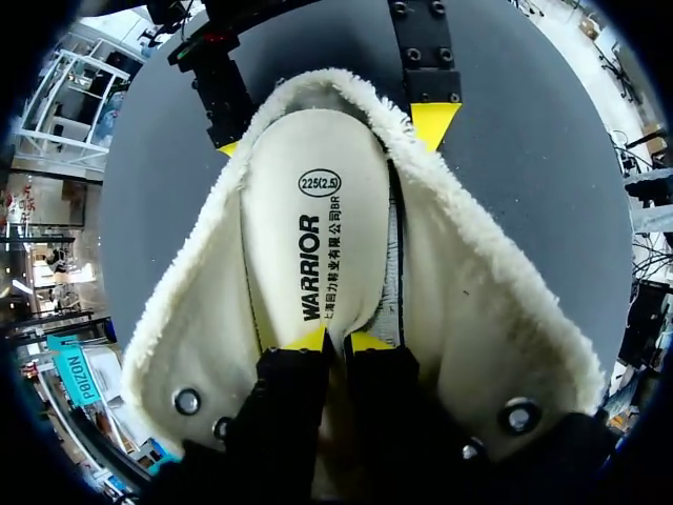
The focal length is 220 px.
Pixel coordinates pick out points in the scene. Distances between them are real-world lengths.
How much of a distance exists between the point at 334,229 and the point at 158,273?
0.602 feet

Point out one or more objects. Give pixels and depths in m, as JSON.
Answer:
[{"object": "insole", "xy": [315, 231], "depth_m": 0.092}]

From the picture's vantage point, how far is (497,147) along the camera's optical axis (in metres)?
0.092

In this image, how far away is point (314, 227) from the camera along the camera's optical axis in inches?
3.60

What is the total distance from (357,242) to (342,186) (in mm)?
24

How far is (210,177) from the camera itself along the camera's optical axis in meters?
0.136

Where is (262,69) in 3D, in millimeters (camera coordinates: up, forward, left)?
(140, 125, 60)

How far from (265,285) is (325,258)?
29 millimetres

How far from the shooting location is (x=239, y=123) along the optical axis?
0.085 meters

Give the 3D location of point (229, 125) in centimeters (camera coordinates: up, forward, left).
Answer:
(5.8, 8.4, 5.1)

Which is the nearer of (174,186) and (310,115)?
(310,115)

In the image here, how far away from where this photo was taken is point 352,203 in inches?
3.53

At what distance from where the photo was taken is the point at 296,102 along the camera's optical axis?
78 mm

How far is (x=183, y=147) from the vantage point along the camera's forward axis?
5.73 inches

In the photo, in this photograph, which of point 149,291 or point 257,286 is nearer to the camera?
point 257,286

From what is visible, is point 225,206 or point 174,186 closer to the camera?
point 225,206

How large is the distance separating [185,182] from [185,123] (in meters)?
0.065

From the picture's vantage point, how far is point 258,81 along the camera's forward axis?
0.126 m
